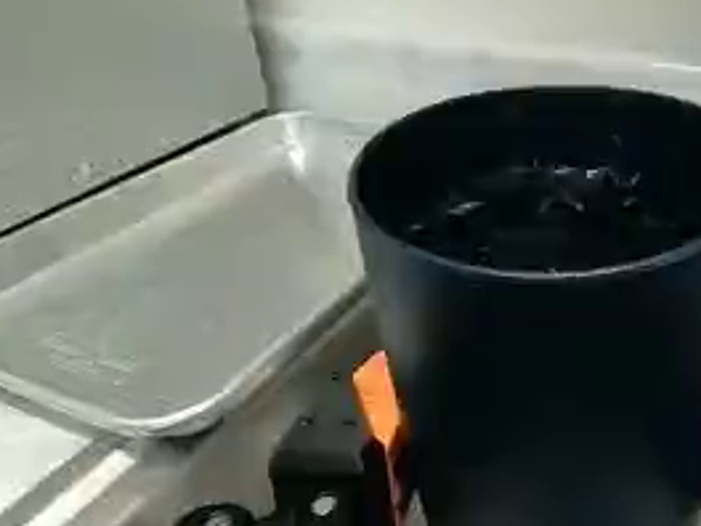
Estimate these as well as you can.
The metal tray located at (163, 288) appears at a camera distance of 44.5 centimeters.
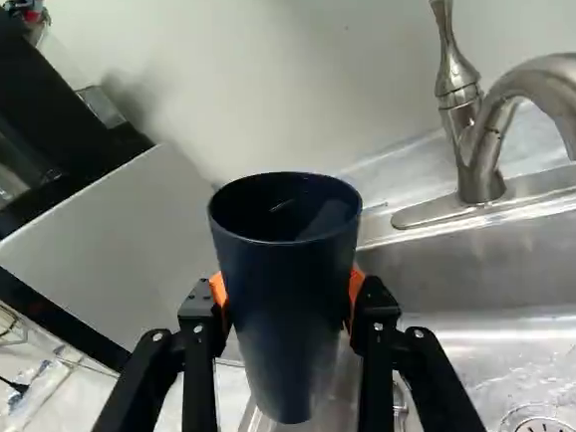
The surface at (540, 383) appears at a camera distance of 31.7 centimeters.
